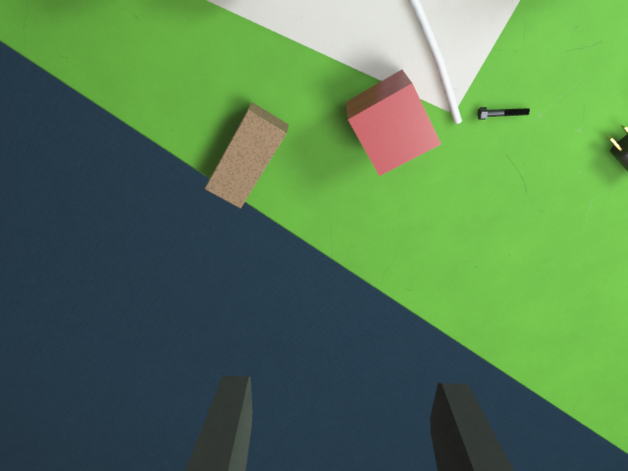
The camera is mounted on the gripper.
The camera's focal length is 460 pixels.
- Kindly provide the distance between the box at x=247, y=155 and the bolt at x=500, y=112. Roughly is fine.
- Estimated: 21 centimetres.
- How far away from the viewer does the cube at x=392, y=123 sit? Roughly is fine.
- Maybe 34 centimetres.
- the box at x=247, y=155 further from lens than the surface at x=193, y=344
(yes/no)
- No
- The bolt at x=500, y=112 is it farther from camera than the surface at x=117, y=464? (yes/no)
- No
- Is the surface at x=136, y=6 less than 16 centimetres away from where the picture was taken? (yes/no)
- No
